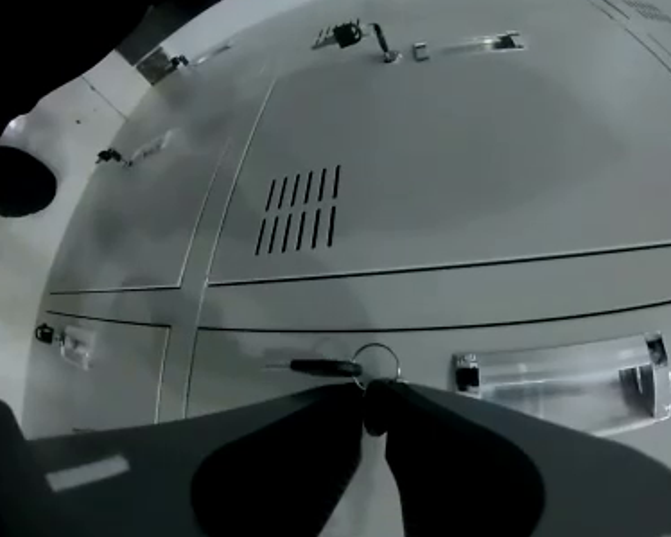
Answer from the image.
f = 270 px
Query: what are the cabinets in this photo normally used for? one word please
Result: storage
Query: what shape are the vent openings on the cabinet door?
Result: they're thin, straight slots arranged in two rows.
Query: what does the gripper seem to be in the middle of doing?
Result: it seems to be handling a key by its ring in front of a locker, probably to lock or unlock it.
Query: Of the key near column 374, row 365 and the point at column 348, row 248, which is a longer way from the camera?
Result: the point at column 348, row 248
